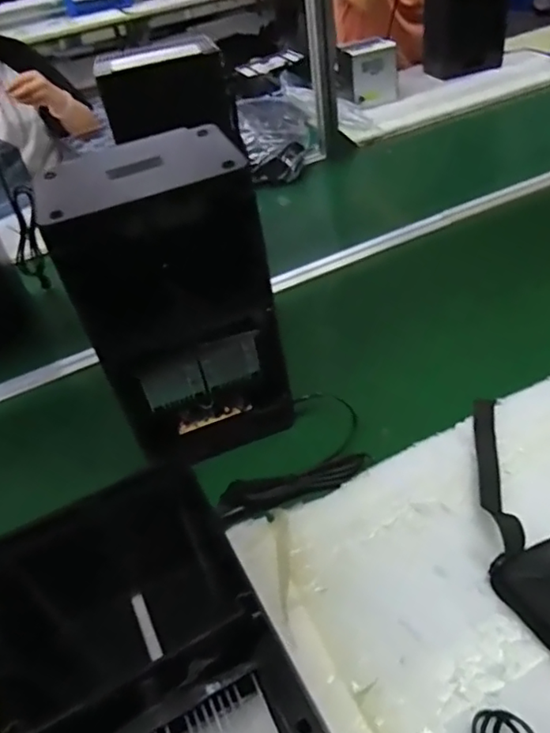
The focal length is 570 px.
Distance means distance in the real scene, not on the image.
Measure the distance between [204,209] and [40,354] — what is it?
688 mm

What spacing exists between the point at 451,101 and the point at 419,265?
0.821 metres

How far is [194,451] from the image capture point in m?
0.754

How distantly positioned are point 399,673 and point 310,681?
0.262 feet

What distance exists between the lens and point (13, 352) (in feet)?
3.729

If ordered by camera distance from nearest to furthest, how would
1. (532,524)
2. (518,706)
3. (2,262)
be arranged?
(518,706)
(532,524)
(2,262)

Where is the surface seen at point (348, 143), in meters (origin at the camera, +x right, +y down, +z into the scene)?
(0.185, -0.559, 1.437)

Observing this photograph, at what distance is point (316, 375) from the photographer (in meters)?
1.203

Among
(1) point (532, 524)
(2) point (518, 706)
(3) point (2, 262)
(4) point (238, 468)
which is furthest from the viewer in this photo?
(3) point (2, 262)

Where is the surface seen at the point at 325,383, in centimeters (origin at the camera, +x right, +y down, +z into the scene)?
(10.4, 3.5, 119.2)

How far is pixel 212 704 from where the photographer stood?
1.316 ft

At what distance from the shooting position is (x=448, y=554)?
58.0 cm

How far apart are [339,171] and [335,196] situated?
6.3cm

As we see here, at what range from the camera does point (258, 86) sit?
176.4 centimetres

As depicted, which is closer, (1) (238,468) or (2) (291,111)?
(1) (238,468)

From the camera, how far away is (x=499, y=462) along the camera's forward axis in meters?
0.650

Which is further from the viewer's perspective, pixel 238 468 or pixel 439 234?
pixel 439 234

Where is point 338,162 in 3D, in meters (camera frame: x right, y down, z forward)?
(0.160, -0.512, 1.439)

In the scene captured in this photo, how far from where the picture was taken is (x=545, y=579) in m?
0.516

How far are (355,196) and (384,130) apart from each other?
0.655 ft

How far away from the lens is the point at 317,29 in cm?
126.1

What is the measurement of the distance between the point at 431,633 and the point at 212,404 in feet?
1.185

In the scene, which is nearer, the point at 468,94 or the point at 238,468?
the point at 238,468
